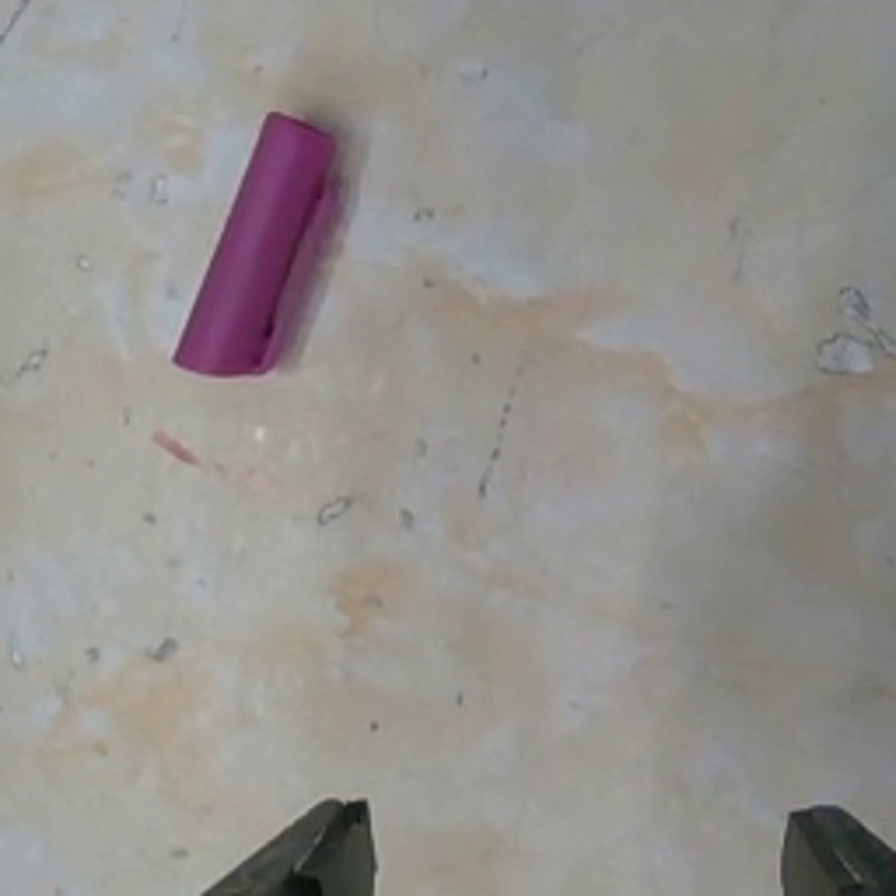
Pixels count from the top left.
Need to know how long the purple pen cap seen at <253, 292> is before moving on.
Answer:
~40 mm
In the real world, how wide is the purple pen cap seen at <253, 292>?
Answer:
~16 mm
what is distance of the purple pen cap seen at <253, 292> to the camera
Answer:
~210 mm
